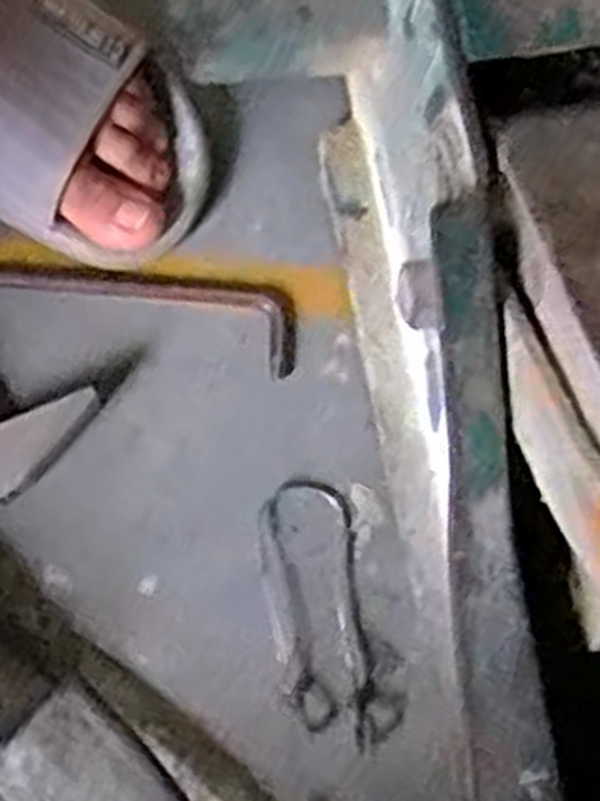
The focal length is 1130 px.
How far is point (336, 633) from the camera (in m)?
0.492
